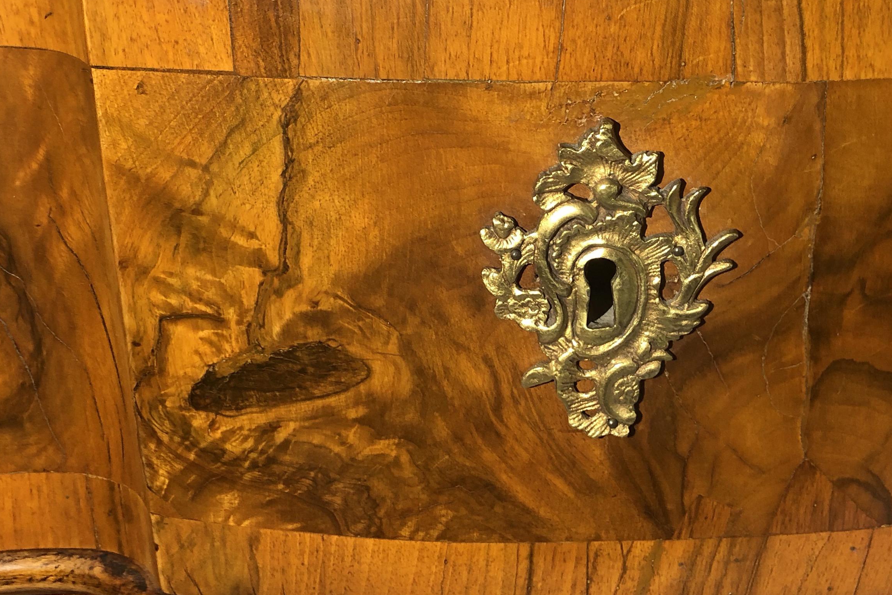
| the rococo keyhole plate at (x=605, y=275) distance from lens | 65.6 cm. |
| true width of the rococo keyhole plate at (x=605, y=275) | 7.6 cm. |
